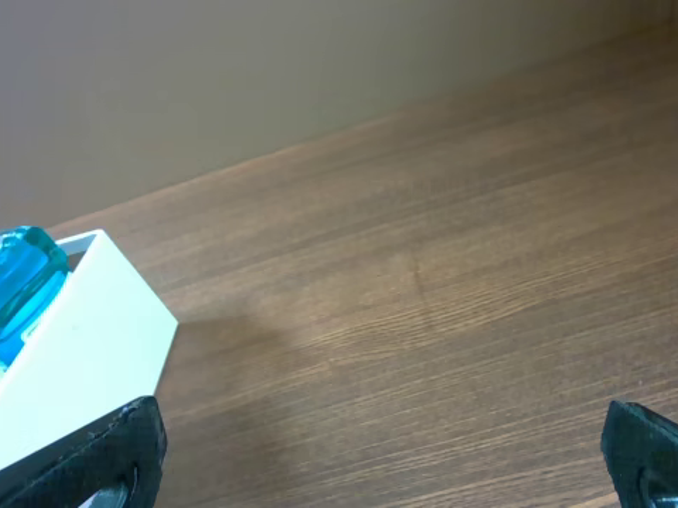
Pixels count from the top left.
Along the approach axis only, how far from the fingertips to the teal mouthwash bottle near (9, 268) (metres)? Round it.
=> Approx. 0.15 m.
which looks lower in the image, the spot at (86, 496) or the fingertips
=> In the image, the spot at (86, 496) appears lower than the fingertips.
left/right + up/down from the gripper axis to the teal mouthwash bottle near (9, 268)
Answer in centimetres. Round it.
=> Move 22 cm left and 4 cm down.
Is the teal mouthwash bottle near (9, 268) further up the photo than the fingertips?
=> Yes.
